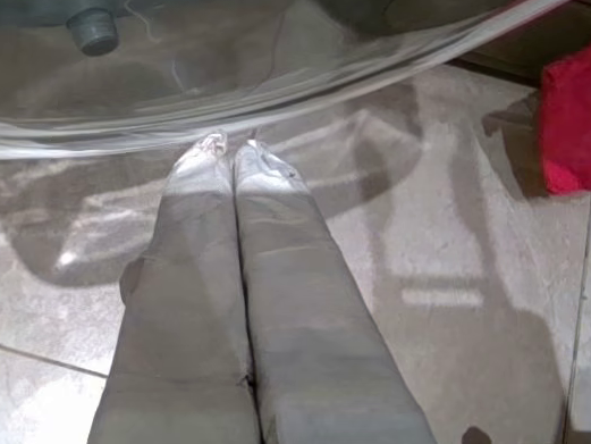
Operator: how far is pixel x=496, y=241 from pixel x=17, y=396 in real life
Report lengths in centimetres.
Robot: 47.4 cm.
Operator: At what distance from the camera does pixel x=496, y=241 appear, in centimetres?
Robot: 75.0 cm.
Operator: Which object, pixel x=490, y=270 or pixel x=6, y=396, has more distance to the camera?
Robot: Pixel x=490, y=270.
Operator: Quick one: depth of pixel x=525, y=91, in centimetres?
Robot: 80.1 cm.
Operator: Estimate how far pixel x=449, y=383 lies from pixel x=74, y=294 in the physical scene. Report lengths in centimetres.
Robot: 35.3 cm.
